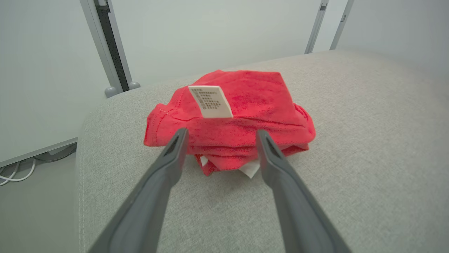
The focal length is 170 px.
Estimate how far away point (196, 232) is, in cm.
15.6
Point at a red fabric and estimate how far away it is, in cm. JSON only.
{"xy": [222, 137], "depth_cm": 14.2}
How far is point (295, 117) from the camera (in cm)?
14.6
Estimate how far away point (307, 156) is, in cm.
22.3
